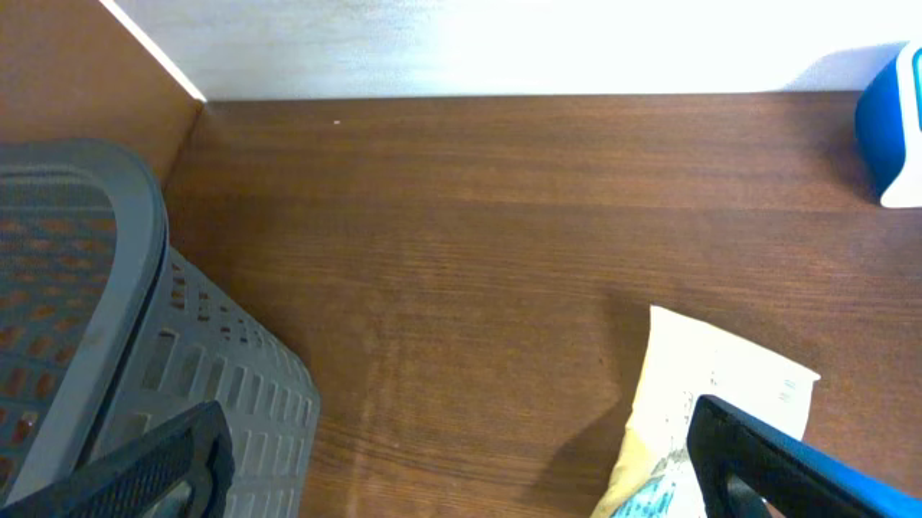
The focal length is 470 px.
Give the horizontal offset in the image from the fingertips to the grey perforated plastic basket at [167, 347]. Use cm. -> left 14.0 cm
